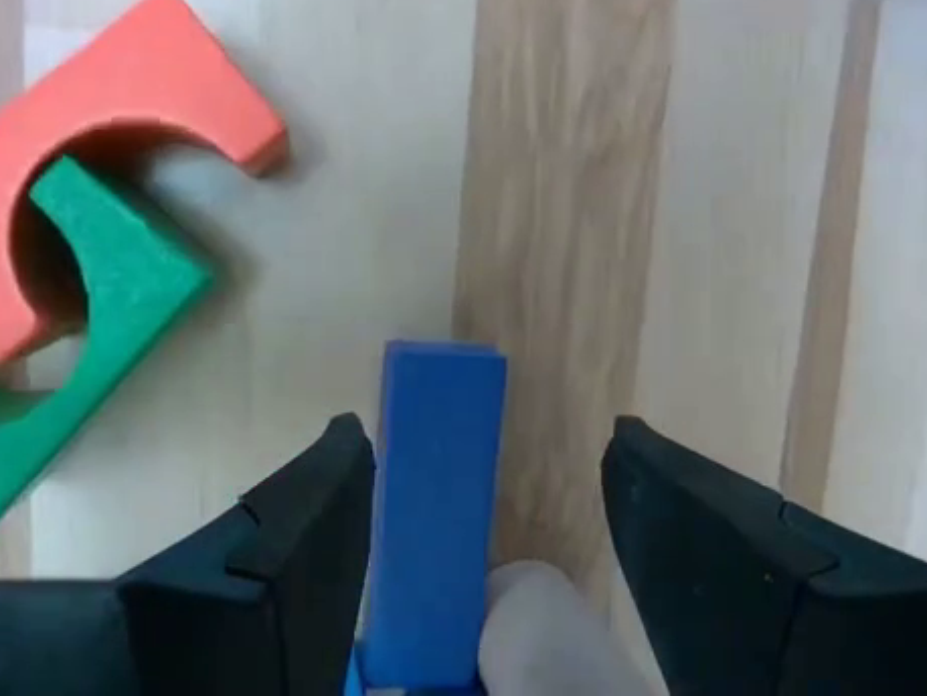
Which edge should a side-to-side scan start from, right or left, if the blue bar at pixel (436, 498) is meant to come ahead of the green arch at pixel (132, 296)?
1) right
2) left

1)

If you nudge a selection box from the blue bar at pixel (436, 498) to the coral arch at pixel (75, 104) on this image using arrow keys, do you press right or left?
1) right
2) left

2)

